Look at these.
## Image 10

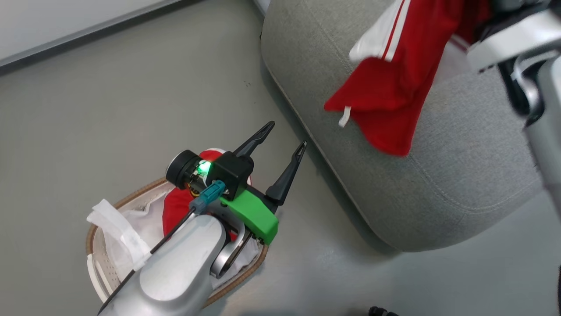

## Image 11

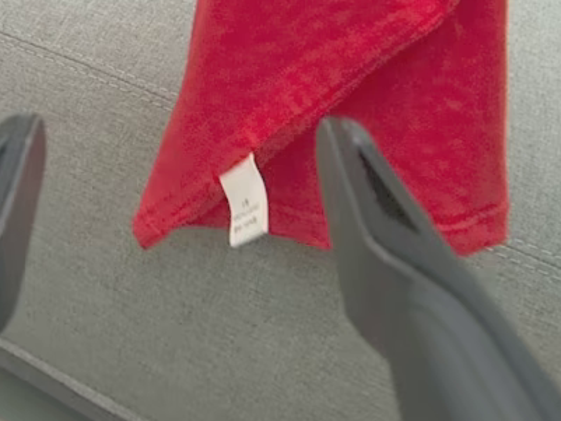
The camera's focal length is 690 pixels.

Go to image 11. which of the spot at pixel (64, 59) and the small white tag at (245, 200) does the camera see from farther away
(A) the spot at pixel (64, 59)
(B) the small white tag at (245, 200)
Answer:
(A)
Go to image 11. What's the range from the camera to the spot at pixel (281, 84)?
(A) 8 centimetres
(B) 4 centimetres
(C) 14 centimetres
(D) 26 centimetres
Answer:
(D)
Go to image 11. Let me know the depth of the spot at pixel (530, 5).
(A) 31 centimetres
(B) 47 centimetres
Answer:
(B)
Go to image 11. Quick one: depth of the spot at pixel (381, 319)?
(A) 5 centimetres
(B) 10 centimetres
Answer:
(B)
